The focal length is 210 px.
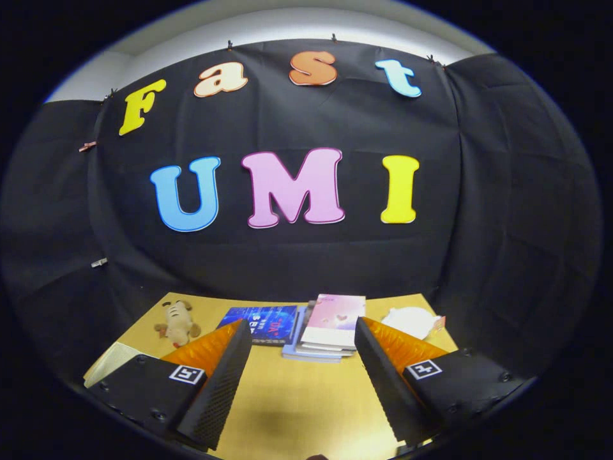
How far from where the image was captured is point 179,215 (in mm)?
747

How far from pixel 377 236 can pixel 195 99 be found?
976 millimetres

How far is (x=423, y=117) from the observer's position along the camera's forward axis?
0.62 metres

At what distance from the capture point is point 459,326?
0.69 m

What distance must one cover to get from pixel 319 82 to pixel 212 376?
0.89m

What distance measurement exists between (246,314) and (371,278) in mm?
511

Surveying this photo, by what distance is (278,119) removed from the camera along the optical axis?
64.4 centimetres

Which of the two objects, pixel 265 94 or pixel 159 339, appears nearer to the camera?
pixel 159 339

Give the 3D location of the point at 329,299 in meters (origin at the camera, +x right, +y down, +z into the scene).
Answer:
(0.074, 0.248, 0.620)

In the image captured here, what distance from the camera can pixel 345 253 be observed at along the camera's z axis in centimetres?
77.7

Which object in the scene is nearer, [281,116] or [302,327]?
[302,327]

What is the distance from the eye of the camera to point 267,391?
349 millimetres

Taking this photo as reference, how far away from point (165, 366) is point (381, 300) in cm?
77.2

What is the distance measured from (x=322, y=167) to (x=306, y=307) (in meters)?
0.55

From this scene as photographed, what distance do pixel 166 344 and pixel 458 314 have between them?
120.5 cm

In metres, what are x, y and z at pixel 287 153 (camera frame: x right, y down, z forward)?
(-0.066, -0.304, 0.681)

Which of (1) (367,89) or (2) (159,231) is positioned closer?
(1) (367,89)

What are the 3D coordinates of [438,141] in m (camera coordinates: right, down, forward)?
(0.526, -0.412, 0.646)

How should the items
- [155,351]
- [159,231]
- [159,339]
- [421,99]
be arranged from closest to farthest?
[155,351]
[159,339]
[421,99]
[159,231]

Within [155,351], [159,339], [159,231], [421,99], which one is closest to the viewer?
[155,351]

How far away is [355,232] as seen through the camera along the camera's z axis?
759 millimetres

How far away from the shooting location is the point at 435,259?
78.9 centimetres

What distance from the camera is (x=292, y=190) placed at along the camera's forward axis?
28.23 inches
